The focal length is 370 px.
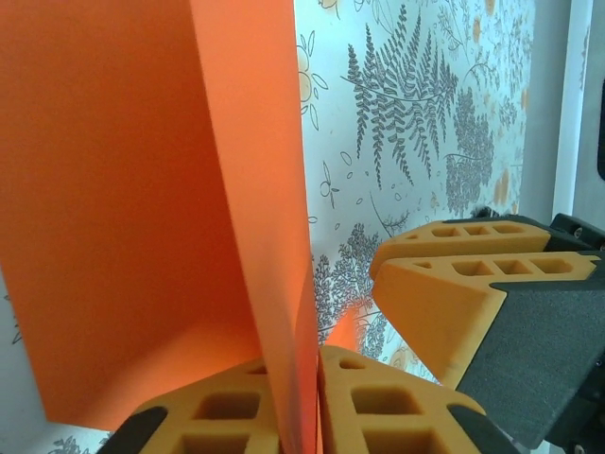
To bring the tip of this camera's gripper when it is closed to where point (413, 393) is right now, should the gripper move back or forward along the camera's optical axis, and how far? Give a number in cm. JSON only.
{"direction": "back", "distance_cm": 2.6}

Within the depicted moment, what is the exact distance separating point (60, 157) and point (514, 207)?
564mm

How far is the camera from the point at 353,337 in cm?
18.7

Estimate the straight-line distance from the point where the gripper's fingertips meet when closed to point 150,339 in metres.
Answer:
0.040

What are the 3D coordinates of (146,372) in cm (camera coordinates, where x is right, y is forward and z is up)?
(-3.9, 9.5, -3.7)

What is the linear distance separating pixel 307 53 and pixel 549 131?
23.07 inches

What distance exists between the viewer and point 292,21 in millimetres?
132

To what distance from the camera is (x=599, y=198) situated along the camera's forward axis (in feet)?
1.788

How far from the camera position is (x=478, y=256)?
123 millimetres

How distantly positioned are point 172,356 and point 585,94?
2.219 ft

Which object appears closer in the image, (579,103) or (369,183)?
(369,183)

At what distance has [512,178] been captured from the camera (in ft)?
1.611

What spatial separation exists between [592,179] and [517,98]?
19.7 centimetres

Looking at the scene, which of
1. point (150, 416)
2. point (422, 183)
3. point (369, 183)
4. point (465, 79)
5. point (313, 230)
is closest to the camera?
point (150, 416)

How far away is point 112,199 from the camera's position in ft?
0.275

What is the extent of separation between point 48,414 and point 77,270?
0.032m

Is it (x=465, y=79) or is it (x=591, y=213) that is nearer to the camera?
(x=465, y=79)

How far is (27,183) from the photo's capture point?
0.075 m

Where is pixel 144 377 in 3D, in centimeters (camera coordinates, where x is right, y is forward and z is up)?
(-4.0, 9.5, -3.9)

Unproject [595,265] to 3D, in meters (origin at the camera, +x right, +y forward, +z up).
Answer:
(0.091, 0.113, -0.012)

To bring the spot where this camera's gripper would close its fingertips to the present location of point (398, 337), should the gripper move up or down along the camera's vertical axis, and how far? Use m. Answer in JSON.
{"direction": "down", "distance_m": 0.034}

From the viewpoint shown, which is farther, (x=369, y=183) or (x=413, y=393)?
(x=369, y=183)

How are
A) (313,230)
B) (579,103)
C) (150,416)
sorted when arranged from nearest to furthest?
1. (150,416)
2. (313,230)
3. (579,103)

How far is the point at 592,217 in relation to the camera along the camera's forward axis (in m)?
0.553

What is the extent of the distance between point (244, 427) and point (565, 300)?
89 millimetres

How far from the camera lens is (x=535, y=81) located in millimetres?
574

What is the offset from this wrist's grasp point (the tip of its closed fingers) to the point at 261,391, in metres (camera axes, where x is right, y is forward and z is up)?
(-0.009, -0.024, 0.004)
